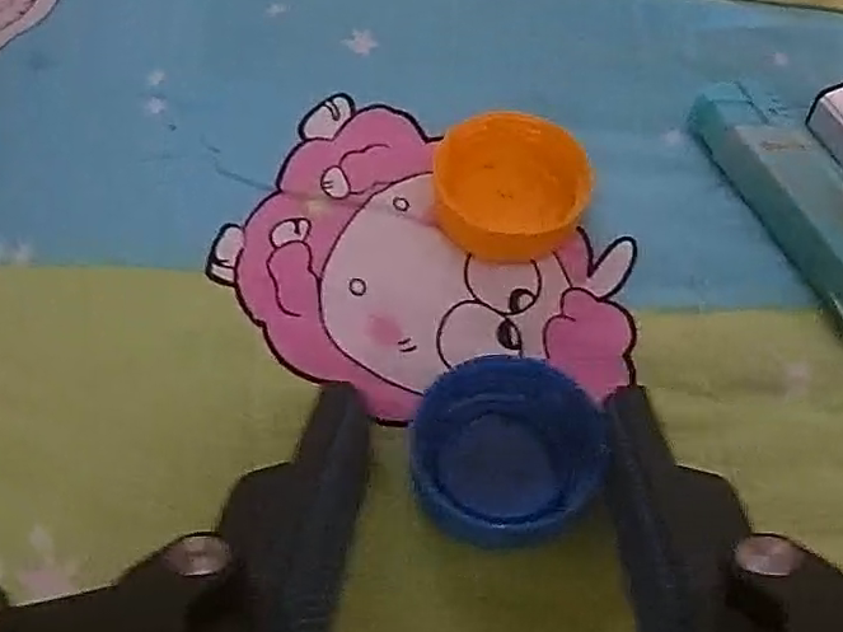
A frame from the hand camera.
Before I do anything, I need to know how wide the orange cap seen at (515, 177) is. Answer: 3.0 cm
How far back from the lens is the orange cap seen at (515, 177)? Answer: 15.2 cm
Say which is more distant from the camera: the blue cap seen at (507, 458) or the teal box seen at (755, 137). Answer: the teal box
